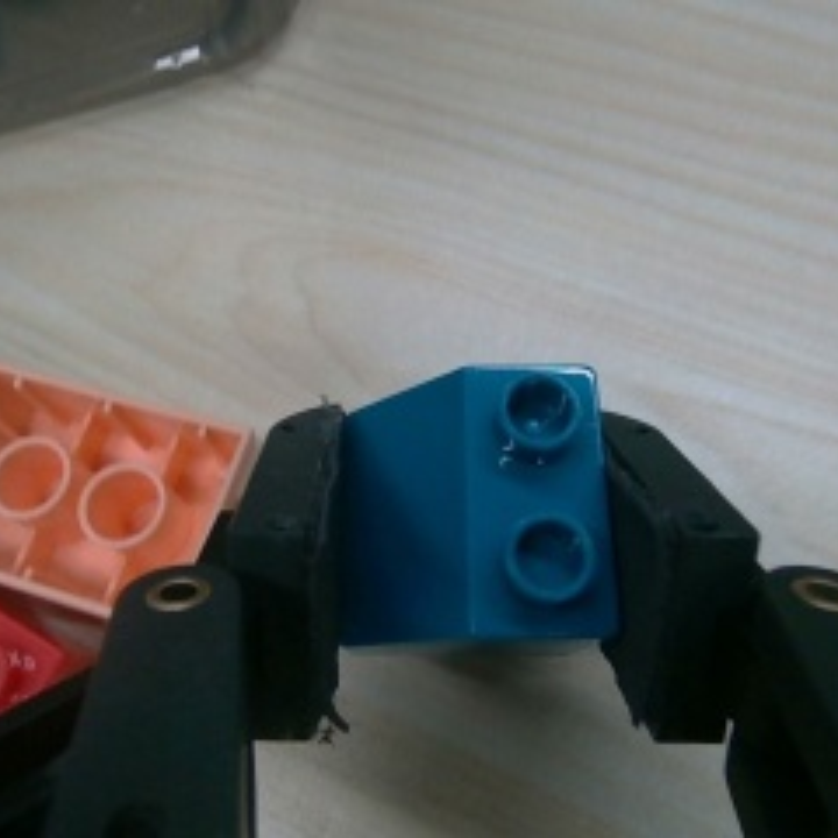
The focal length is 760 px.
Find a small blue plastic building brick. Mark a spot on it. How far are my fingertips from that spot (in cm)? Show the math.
Where the fingertips would meet: at (453, 462), depth ≈ 11.2 cm
Small blue plastic building brick: at (473, 567), depth ≈ 7.9 cm
Ahead = object depth − fingertip depth = 7.9 − 11.2 = -3.3 cm
Right of the fingertips ≈ -0.1 cm
Down from the fingertips ≈ 0.9 cm
Straight-line distance = √(ahead² + right² + down²) = √((-3.3)² + (-0.1)² + 0.9²) = 3.4 cm
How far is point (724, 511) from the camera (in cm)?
7.4
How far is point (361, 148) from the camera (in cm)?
16.7
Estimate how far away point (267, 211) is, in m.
0.16
